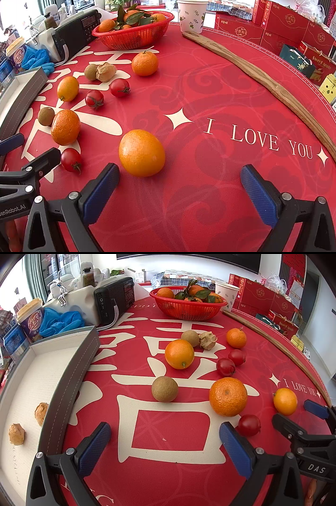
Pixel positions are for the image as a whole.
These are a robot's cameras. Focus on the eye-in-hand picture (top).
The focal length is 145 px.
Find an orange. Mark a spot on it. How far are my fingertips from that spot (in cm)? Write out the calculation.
Where the fingertips would meet: pixel (180, 162), depth ≈ 12.9 cm
Orange: pixel (142, 153), depth ≈ 9.4 cm
Ahead = object depth − fingertip depth = 9.4 − 12.9 = -3.5 cm
Right of the fingertips ≈ -2.6 cm
Down from the fingertips ≈ -1.6 cm
Straight-line distance = √(ahead² + right² + down²) = √((-3.5)² + (-2.6)² + (-1.6)²) = 4.6 cm
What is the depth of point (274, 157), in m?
0.119
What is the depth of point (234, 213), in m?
0.093
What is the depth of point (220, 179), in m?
0.110
